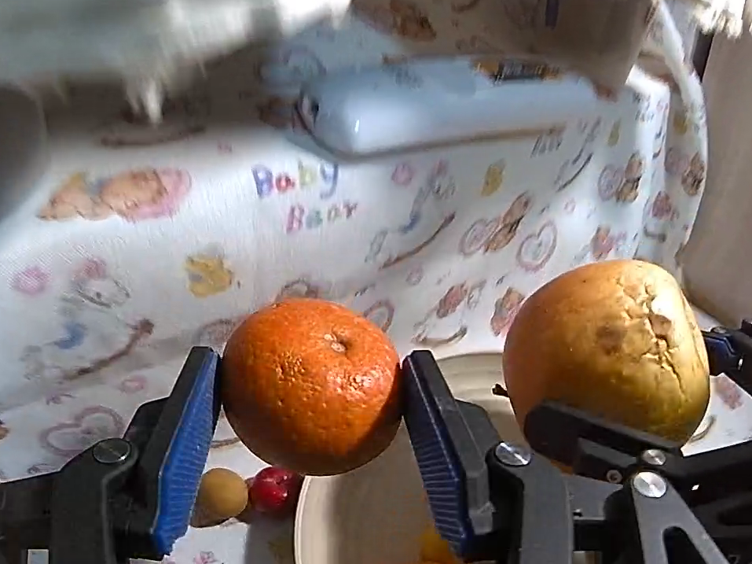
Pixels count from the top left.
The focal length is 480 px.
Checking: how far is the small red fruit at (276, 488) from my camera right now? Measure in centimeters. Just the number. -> 19.1
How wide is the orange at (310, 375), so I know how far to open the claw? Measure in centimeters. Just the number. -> 4.3
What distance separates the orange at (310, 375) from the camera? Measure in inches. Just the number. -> 4.2
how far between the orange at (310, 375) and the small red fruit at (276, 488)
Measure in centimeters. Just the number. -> 11.6
